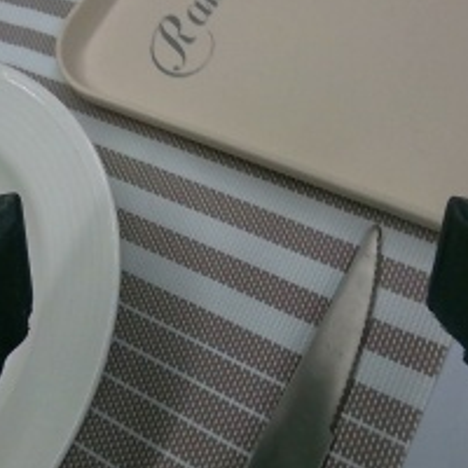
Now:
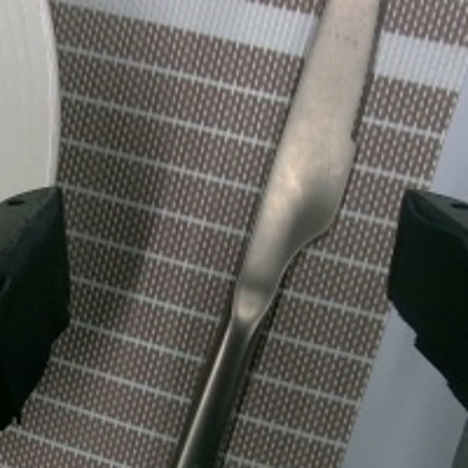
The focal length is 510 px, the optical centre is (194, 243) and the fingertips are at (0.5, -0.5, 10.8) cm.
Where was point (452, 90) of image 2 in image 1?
[417, 408]
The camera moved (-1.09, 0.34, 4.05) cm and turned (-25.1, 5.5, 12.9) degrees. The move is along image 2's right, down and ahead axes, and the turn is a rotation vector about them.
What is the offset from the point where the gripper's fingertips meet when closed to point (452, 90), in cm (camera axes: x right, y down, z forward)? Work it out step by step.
In image 1: (417, 408)
Lens distortion: small
Corrected for the turn = (417, 408) rotated by (25.1, -5.5, -12.9) degrees = (361, 133)
Parallax in x = 361 − 452 = -91 px
Pixels from centre = 361 − 194 = 167 px
Depth = (focal length × move right − pixels from centre × move ahead) / parallax = (510 × (-1.09) − 167 × 4.05) / (-91) = (-555.9 − 676.35) / (-91) = -1232.25 / (-91) = 13.5 cm
Right of the camera = (x − centre x) × depth / focal length = (452 − 194) × 13.5 / 510 = 6.8 cm
Down from the camera = (y − centre y) × depth / focal length = (90 − 243) × 13.5 / 510 = -4.0 cm
Offset = (right, down, depth) − fingertips = (6.8, -4.0, 13.5) − (0.5, -0.5, 10.8) = (6.3, -3.5, 2.7) cm
Between the fingers? no
